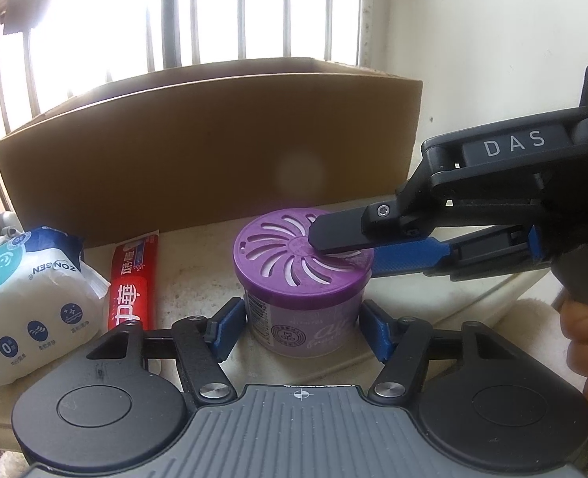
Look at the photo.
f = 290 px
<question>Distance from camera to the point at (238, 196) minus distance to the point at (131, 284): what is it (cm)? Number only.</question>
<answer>8</answer>
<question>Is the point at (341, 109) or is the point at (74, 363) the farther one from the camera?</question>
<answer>point at (341, 109)</answer>
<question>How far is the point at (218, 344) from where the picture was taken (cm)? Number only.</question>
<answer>10</answer>
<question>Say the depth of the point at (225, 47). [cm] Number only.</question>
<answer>64</answer>
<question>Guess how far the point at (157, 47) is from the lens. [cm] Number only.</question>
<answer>58</answer>
